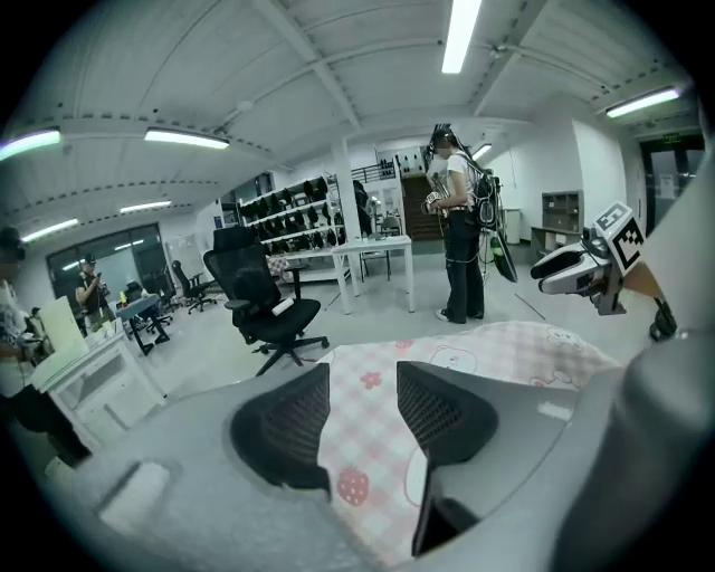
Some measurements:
Out of point [277, 159] and point [339, 404], which is closer in?
point [339, 404]
Report the depth value at point [493, 268]. (Unit: cm) Just the number.
254.3
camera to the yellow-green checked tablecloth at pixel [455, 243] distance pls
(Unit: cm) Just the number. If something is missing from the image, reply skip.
skip
